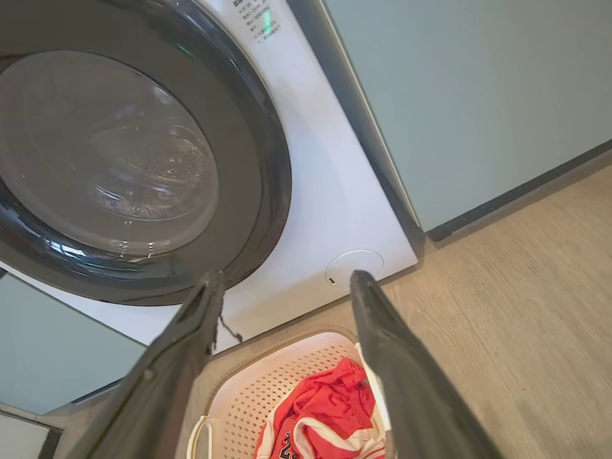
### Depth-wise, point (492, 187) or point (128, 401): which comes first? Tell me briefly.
Point (128, 401) sits closer.

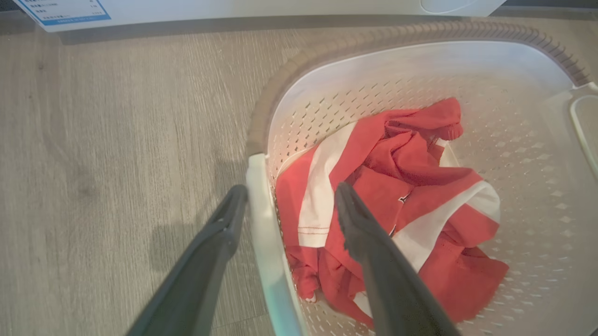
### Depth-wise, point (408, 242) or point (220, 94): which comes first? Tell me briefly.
Point (408, 242) sits closer.

